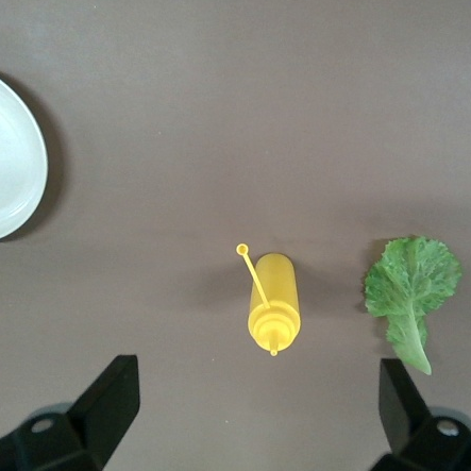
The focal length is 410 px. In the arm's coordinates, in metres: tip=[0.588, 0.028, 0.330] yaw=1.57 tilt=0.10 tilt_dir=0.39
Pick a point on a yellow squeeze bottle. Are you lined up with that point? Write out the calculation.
Yellow squeeze bottle: at (273, 322)
Going straight down, the gripper lands at: (266, 210)
Gap right in the image ≈ 0.004 m
Gap up in the image ≈ -0.071 m
Image right, in the arm's axes = (cos(yaw), sin(yaw)) = (cos(1.57), sin(1.57)) = (0.001, 1.000)
Image up, in the arm's axes = (-sin(yaw), cos(yaw)) = (-1.000, 0.001)
Move = gap right · image right + gap up · image up = 0.004 · (0.001, 1.000) + (-0.071) · (-1.000, 0.001) = (0.071, 0.004) m
New position = tip + move = (0.588, 0.028) + (0.071, 0.004) = (0.659, 0.032) m
Distance to move = √(0.071² + 0.004²) = 0.071 m
Lined up (within 0.02 m)? 0.071 ≥ 0.02, so no
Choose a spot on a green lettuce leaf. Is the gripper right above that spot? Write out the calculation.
Green lettuce leaf: at (418, 273)
Going straight down, the gripper lands at: (266, 210)
Gap right in the image ≈ 0.180 m
Gap up in the image ≈ -0.079 m
Image right, in the arm's axes = (cos(yaw), sin(yaw)) = (cos(1.57), sin(1.57)) = (0.001, 1.000)
Image up, in the arm's axes = (-sin(yaw), cos(yaw)) = (-1.000, 0.001)
Move = gap right · image right + gap up · image up = 0.180 · (0.001, 1.000) + (-0.079) · (-1.000, 0.001) = (0.079, 0.180) m
New position = tip + move = (0.588, 0.028) + (0.079, 0.180) = (0.667, 0.208) m
Distance to move = √(0.079² + 0.180²) = 0.197 m
Lined up (within 0.02 m)? 0.197 ≥ 0.02, so no
